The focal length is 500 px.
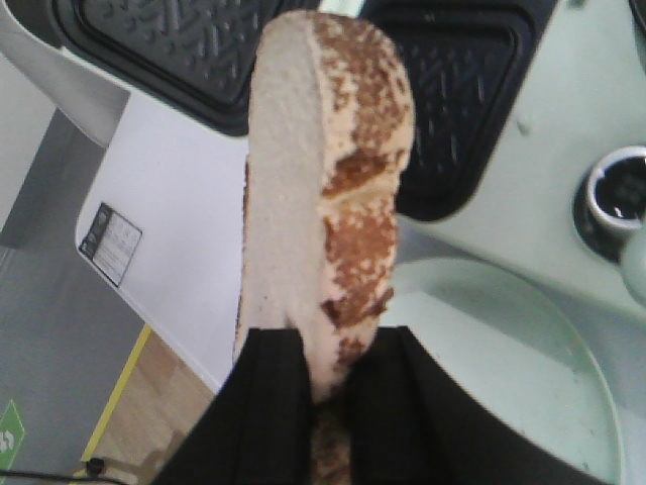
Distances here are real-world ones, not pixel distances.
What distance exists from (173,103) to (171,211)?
0.247 m

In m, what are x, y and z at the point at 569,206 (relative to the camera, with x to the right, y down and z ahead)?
(0.112, -0.011, 0.226)

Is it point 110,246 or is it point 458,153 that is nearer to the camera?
point 458,153

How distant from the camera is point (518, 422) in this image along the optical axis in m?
0.265

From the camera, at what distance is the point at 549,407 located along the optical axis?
0.258m

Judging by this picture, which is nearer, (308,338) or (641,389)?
(308,338)

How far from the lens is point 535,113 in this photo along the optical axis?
0.812 feet

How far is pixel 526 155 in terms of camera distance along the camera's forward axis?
24.5cm

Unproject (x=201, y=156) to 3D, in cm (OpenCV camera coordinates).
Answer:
(-12.6, -7.9, 53.0)

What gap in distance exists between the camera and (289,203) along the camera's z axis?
103 mm

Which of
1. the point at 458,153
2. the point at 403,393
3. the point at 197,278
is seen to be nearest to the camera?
the point at 403,393

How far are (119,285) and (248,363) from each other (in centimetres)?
52.0

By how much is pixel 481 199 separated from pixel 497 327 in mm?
80

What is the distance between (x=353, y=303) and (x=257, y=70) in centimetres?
6.1

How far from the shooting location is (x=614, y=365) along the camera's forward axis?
0.248 metres

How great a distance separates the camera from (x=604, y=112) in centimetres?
22.8

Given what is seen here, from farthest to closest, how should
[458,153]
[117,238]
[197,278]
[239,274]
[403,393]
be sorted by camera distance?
[117,238]
[197,278]
[239,274]
[458,153]
[403,393]

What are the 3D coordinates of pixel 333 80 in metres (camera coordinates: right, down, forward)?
(0.002, -0.025, 0.082)

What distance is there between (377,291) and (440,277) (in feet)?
0.757

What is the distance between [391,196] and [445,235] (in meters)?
0.182

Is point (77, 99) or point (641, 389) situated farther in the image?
point (77, 99)

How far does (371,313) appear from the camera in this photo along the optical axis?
9.1cm

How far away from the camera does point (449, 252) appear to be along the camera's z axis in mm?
318
